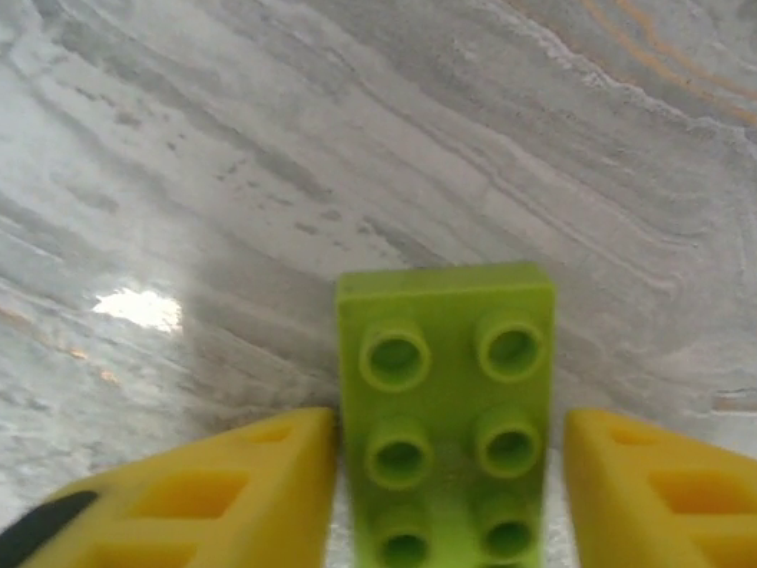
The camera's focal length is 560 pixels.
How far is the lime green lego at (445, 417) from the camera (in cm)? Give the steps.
Actual size ≈ 3.1 cm
Opposite edges: (343, 417), (546, 417)
Apparent size = 546 - 343 = 203 px
Distance from the camera = focal length · actual size / apparent size = 560 · 3.1 / 203 = 8.6 cm
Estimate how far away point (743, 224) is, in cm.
9.3
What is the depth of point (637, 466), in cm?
6.9
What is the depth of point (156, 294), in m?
0.082
